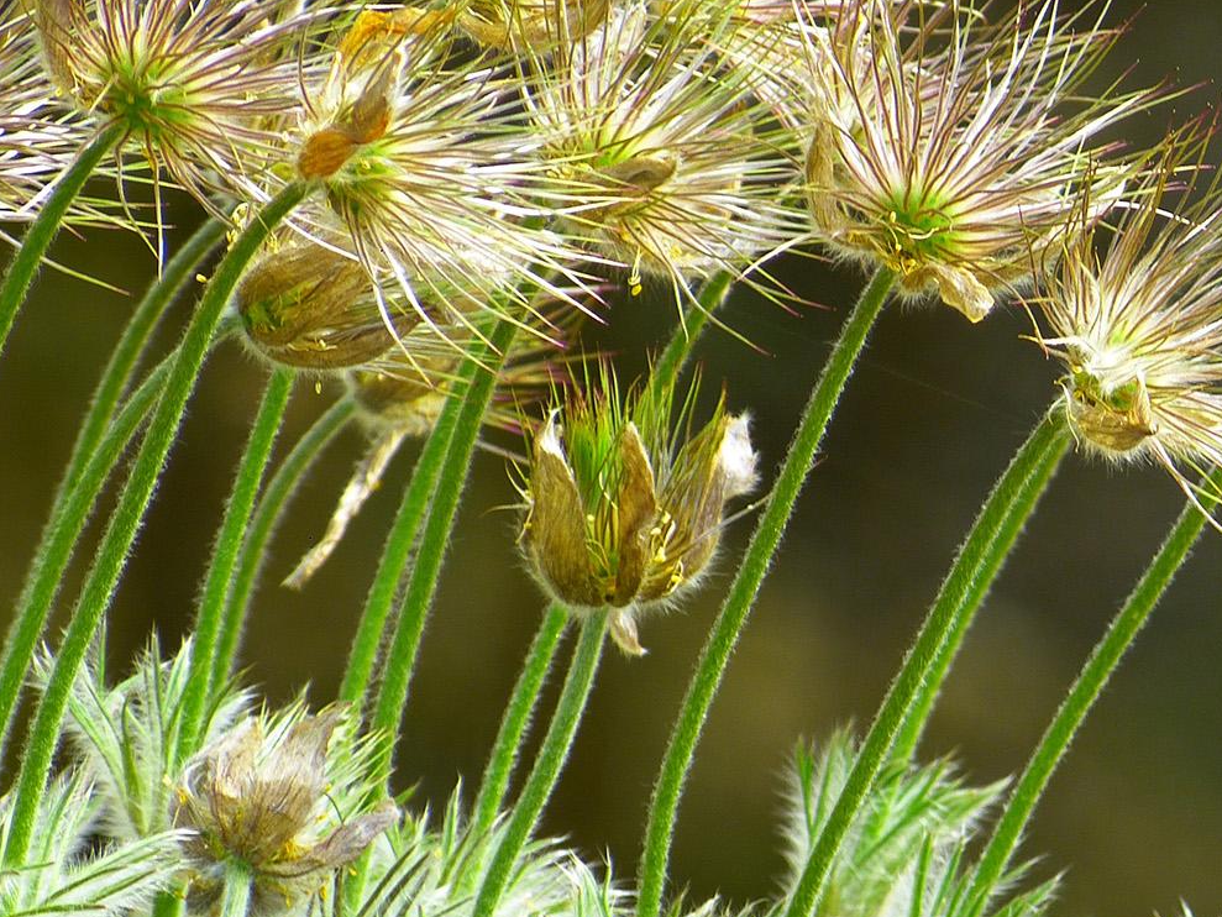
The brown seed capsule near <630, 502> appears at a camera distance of 29 cm.
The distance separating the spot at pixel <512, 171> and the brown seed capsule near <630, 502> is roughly 3 cm.
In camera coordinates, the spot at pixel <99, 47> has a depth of 28 cm.
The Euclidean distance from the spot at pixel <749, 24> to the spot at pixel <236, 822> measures 10 cm.
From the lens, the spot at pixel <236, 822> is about 29 cm away.
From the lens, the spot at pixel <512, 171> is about 29 cm away.
